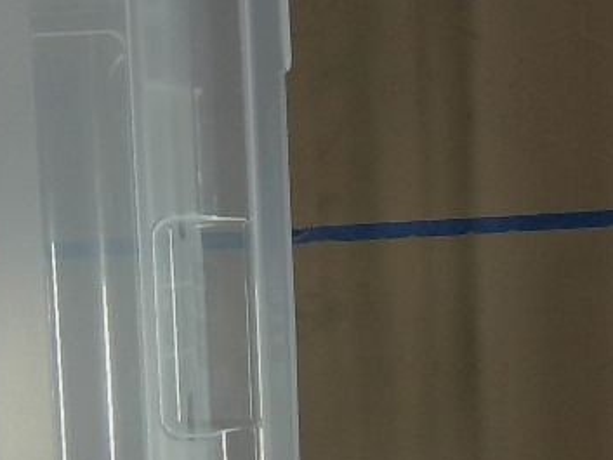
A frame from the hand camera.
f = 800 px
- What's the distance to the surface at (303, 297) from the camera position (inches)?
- 19.5 in
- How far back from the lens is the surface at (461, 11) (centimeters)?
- 49.2 cm
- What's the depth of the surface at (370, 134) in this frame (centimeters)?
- 49.3 cm
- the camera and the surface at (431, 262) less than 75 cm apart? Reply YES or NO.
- YES
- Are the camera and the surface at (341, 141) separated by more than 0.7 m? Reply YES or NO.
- NO
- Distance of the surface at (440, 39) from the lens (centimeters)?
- 49.3 cm
